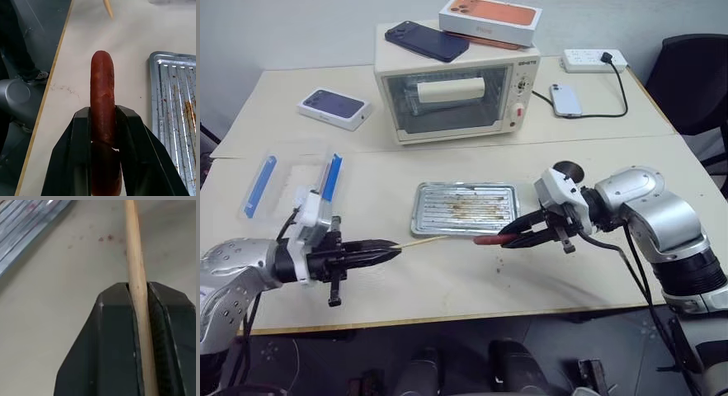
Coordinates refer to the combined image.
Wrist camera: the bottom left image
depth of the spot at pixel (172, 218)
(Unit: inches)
Approximately 13.4 inches.
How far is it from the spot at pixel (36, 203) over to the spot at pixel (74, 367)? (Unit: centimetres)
That's roughly 25.9 centimetres.
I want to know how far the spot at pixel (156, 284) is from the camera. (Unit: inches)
The camera is 3.6 inches from the spot at pixel (156, 284).
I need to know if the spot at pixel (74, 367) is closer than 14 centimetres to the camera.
yes
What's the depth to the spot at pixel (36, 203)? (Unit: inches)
About 12.1 inches from the camera.
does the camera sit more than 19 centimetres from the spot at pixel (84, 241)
yes
